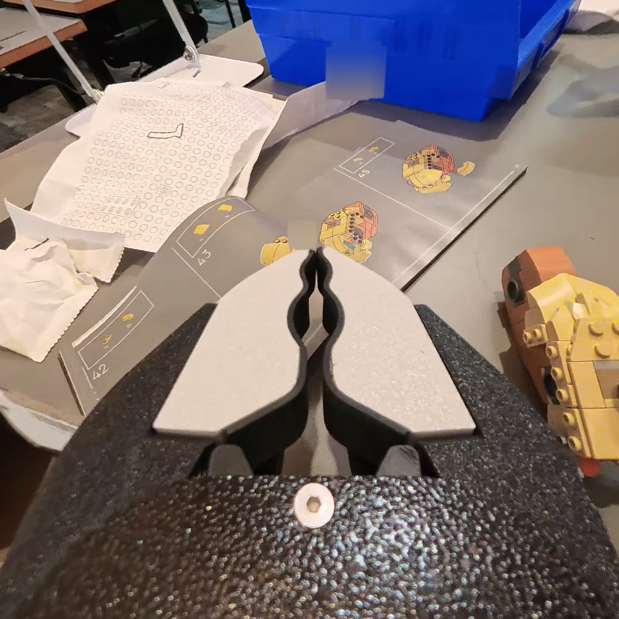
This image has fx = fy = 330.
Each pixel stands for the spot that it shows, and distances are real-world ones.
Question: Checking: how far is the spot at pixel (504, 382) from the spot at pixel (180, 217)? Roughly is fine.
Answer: Taking depth into account, the spot at pixel (504, 382) and the spot at pixel (180, 217) are 0.25m apart.

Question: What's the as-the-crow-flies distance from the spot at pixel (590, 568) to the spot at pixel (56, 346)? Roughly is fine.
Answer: The actual distance between the spot at pixel (590, 568) and the spot at pixel (56, 346) is close to 0.28m.

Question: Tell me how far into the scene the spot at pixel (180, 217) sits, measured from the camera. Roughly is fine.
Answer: Relative to the camera, the spot at pixel (180, 217) sits at a depth of 0.26m.

